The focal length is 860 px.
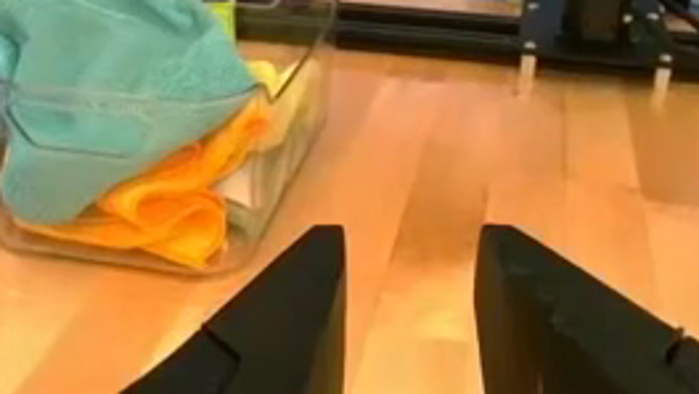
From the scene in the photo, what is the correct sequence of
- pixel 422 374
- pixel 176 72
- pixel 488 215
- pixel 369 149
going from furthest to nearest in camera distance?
pixel 369 149
pixel 488 215
pixel 176 72
pixel 422 374

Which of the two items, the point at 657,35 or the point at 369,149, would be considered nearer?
the point at 369,149

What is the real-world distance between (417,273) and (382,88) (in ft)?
0.811

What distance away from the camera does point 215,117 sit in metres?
0.413

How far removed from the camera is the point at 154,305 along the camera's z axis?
0.432 meters

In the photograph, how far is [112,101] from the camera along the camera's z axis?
0.402 m

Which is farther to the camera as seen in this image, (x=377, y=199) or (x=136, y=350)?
(x=377, y=199)

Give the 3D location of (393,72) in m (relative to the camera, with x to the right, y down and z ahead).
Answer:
(0.036, -0.103, 0.703)

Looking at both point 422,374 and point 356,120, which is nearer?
point 422,374

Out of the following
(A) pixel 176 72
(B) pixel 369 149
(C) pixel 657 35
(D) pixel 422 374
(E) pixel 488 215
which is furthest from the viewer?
(C) pixel 657 35

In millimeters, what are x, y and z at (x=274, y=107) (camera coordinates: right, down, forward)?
(-42, -50, 467)

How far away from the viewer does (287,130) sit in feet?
1.656

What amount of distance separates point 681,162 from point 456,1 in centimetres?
33.9

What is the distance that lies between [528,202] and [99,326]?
0.858 ft

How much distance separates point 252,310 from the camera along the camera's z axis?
0.079 metres

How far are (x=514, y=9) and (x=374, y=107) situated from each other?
0.859ft

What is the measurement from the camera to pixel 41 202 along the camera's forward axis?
1.394ft

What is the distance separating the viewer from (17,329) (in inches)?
16.30

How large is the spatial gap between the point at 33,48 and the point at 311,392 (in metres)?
0.428

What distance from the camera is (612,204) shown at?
52.8cm

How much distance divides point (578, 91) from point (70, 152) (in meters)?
0.420

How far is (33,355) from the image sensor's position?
400mm

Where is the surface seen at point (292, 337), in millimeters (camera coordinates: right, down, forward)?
(-5, 12, 73)
